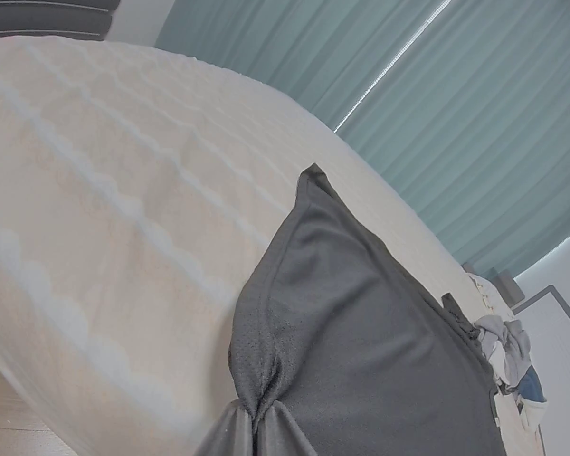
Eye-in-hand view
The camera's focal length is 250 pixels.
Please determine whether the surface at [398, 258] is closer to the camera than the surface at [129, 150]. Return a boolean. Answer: false
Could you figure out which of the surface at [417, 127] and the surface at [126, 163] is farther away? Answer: The surface at [417, 127] is further away.
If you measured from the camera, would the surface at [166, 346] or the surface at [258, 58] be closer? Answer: It looks like the surface at [166, 346] is nearer.
